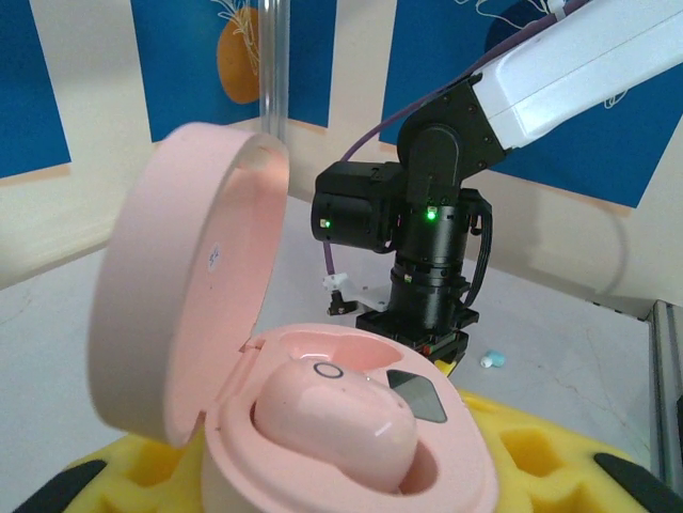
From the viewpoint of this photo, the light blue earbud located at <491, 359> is 0.472 meters away.
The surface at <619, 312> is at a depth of 0.646 meters.
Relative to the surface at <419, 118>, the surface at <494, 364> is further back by 0.191 meters.
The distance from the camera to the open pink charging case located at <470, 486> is 0.051 meters.
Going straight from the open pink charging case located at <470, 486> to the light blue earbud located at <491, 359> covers 0.456 meters.
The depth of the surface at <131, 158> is 0.633 meters.
